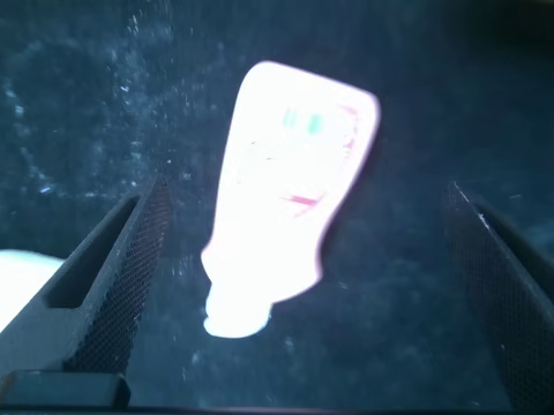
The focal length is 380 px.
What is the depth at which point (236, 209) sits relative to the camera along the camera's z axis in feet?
0.482

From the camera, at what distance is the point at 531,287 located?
84mm

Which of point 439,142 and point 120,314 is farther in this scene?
point 439,142

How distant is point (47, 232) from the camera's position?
7.08 inches

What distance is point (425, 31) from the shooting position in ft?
0.498

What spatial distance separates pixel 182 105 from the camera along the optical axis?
162 millimetres

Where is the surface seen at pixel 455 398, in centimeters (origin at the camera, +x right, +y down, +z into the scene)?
(9.4, 10.1, 19.6)

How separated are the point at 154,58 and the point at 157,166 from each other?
0.046m

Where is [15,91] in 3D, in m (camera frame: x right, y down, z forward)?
(-0.115, -0.051, 0.163)

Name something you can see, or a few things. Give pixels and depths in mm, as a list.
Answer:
- small pink tube (284, 197): 144 mm

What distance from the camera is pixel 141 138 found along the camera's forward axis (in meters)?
0.167

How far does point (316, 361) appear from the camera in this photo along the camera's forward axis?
0.193 metres

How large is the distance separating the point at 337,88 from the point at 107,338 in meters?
0.108

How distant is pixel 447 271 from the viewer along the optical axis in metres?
0.178

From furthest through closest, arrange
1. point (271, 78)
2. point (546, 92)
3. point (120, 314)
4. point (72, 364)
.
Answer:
point (546, 92)
point (271, 78)
point (120, 314)
point (72, 364)

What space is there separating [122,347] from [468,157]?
153 mm

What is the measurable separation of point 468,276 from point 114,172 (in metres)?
0.148

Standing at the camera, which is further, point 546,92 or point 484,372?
point 484,372
